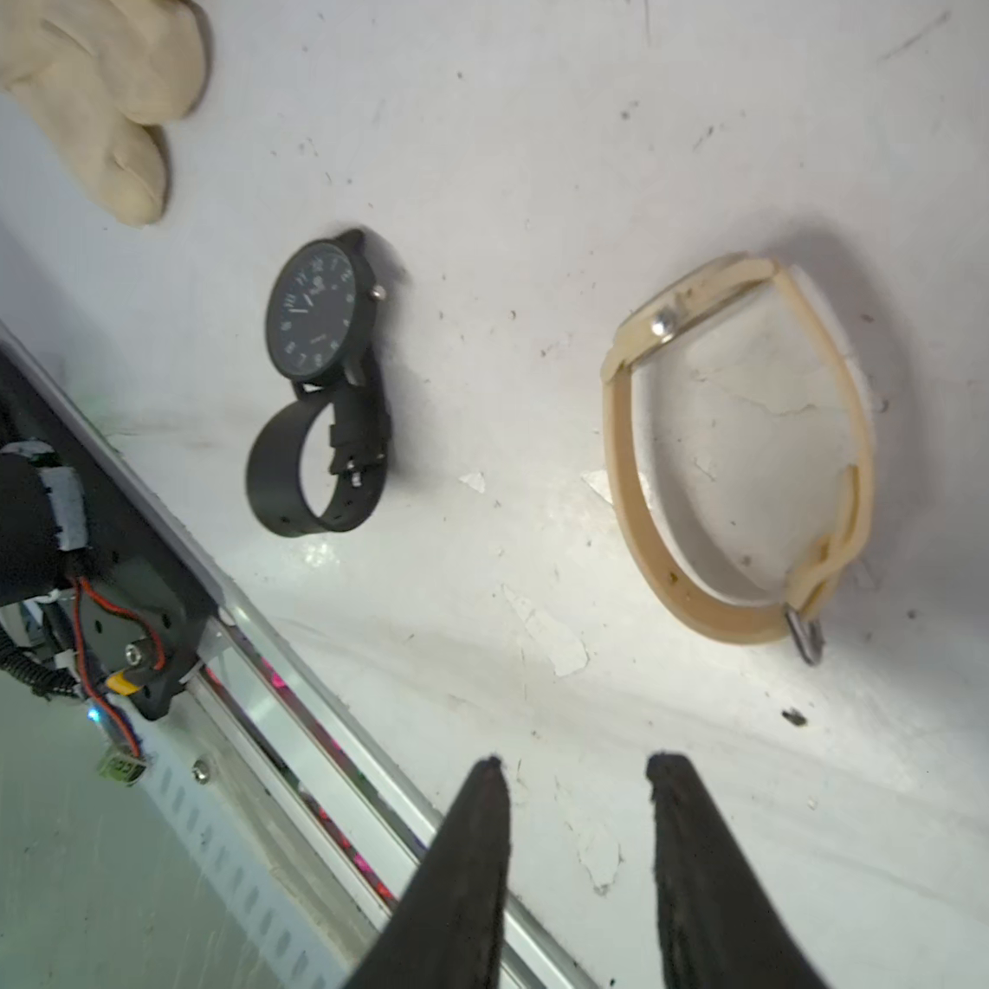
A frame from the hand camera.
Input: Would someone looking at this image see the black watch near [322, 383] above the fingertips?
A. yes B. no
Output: A
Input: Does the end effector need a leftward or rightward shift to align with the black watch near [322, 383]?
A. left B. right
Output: A
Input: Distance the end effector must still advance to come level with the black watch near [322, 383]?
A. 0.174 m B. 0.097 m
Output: B
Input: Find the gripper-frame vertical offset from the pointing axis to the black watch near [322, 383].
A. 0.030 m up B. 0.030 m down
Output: A
